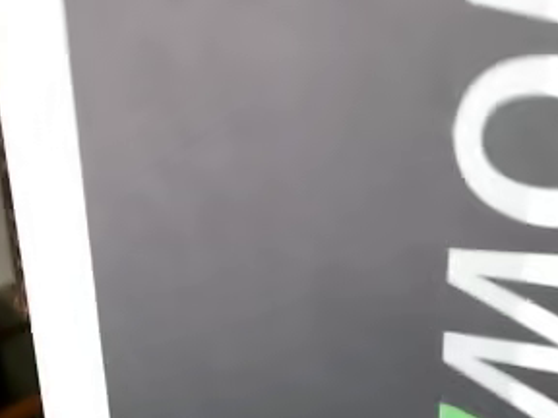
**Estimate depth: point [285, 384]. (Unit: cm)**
24.3 cm

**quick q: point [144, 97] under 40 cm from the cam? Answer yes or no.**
yes

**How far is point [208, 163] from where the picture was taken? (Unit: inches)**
9.4 in

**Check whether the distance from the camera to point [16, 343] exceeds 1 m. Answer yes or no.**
yes

